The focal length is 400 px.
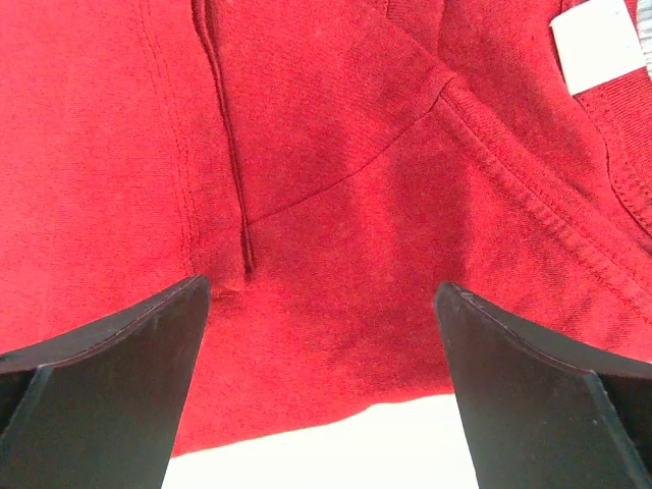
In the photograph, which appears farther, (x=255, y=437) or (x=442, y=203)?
(x=255, y=437)

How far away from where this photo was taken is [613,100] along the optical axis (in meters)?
0.140

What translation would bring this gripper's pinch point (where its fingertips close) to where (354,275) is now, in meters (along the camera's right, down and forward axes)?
(0.014, -0.005, 0.017)

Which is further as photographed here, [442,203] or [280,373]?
[280,373]

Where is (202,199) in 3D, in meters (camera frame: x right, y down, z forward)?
(-0.053, -0.019, 0.168)

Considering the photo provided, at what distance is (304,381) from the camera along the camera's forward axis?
179 mm

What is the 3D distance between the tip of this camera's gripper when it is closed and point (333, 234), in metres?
0.027

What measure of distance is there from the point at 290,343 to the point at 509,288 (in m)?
0.094

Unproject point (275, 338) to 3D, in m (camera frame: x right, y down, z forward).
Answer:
(-0.023, 0.042, 0.176)

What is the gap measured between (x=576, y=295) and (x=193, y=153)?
164 mm

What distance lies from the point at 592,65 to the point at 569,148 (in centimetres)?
2.8

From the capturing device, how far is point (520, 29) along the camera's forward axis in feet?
0.453

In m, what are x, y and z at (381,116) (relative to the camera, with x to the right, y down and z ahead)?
(0.020, -0.048, 0.151)

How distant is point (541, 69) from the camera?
13.9 centimetres

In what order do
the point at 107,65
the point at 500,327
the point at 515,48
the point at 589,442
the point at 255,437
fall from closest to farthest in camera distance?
the point at 589,442, the point at 500,327, the point at 515,48, the point at 107,65, the point at 255,437

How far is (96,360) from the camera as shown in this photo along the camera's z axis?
3.12 inches

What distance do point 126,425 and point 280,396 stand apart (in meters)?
0.097

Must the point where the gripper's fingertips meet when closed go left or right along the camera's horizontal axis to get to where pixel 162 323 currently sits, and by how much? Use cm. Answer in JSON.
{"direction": "left", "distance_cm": 4.3}

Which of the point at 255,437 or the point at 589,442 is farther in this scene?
the point at 255,437

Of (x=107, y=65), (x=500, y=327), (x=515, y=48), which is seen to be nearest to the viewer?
(x=500, y=327)

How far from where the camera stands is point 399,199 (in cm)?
15.7

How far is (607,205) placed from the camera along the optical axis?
14.7cm

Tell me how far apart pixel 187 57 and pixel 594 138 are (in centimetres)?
15.6

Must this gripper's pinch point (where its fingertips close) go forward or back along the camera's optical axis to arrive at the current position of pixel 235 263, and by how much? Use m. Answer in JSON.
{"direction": "forward", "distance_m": 0.020}

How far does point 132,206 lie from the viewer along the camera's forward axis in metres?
0.172

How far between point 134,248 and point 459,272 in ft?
0.459

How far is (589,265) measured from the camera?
0.497 feet
